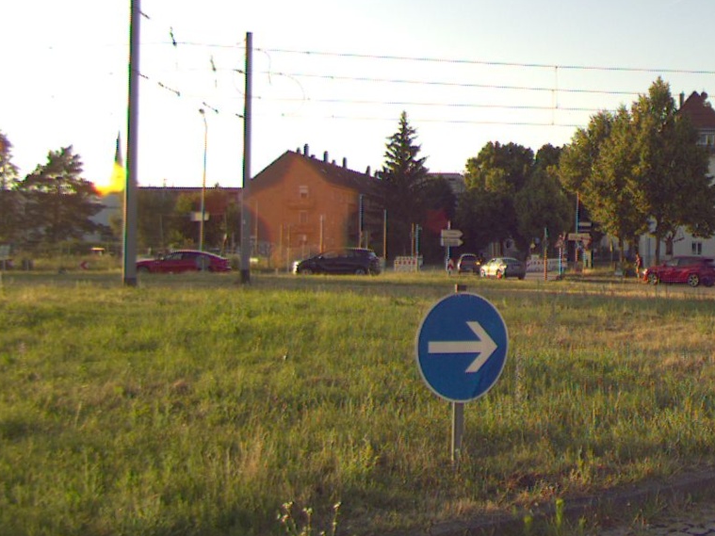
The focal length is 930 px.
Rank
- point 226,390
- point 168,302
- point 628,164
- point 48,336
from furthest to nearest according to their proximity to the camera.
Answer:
point 628,164 > point 168,302 > point 48,336 > point 226,390

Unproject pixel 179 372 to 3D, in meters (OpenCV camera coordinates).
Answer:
(-1.41, 0.83, 8.24)

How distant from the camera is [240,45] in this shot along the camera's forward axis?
34.8 meters

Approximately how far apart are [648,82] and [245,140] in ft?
103

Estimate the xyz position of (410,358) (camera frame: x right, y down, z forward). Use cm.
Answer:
(30, 47, 515)

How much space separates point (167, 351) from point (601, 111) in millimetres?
63578

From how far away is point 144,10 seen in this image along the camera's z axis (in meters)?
27.3

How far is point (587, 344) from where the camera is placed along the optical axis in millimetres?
10407

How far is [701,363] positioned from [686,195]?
47033 mm

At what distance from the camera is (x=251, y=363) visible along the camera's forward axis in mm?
8580

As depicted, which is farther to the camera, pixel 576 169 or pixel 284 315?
pixel 576 169

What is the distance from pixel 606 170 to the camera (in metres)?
55.2

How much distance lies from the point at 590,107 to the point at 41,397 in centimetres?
6475

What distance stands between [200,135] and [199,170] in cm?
220

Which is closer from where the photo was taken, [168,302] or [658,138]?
[168,302]

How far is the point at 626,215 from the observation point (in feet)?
193

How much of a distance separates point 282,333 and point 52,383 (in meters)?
3.31

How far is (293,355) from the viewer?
368 inches

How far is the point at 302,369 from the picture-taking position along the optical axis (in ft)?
27.1

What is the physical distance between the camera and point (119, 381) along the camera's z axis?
25.5 ft

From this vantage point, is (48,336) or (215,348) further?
(48,336)

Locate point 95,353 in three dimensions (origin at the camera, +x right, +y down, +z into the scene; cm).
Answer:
(-237, 76, 952)

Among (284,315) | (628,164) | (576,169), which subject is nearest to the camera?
(284,315)
